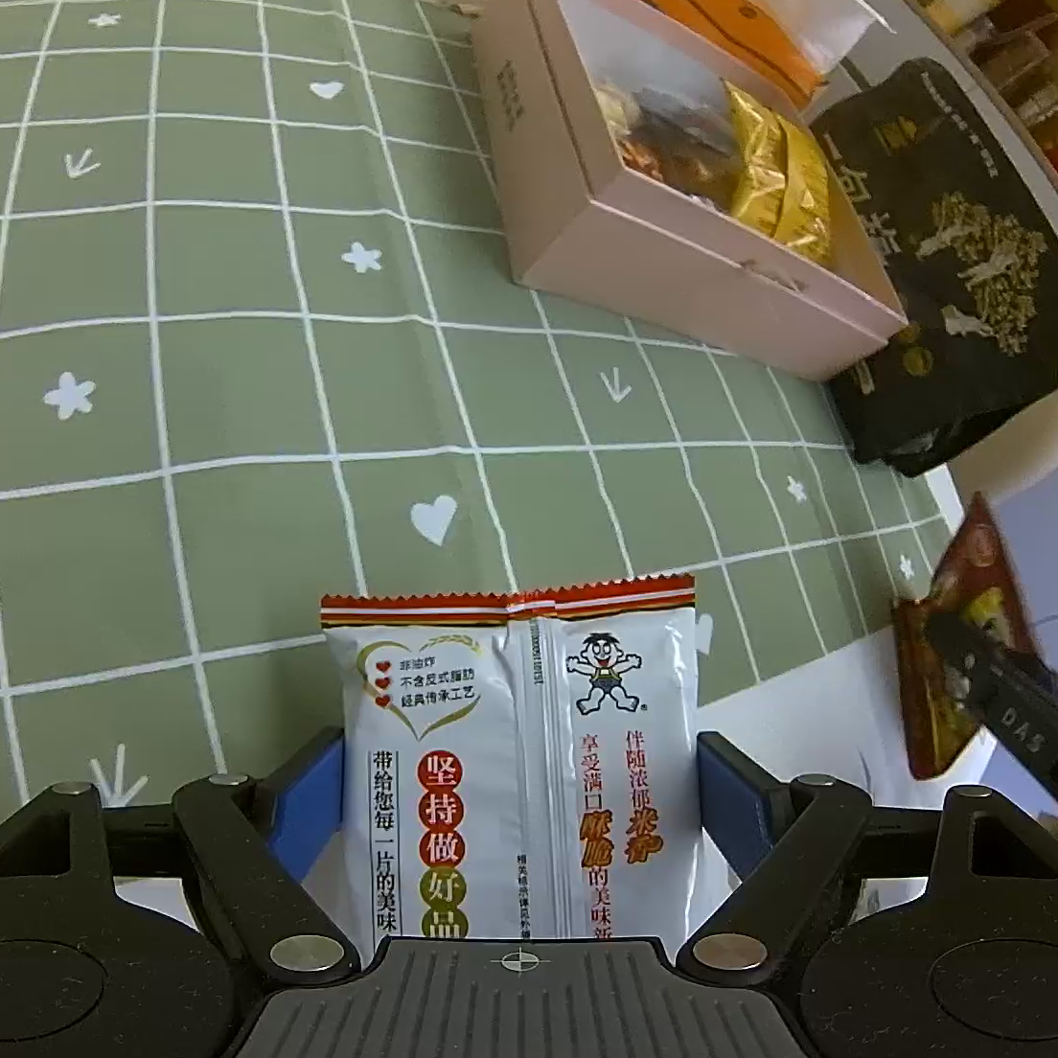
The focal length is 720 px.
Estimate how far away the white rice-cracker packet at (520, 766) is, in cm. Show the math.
Actual size: about 6.7 cm
Edges: (346, 768), (694, 766)
Size in pixels = sqrt((694 - 346)^2 + (768 - 766)^2) = 348 px
Distance from the camera = focal length * actual size / size in pixels = 720 * 6.7 / 348 = 13.9 cm
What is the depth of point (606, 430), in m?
0.263
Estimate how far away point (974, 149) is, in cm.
29.0
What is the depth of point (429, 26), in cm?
30.5
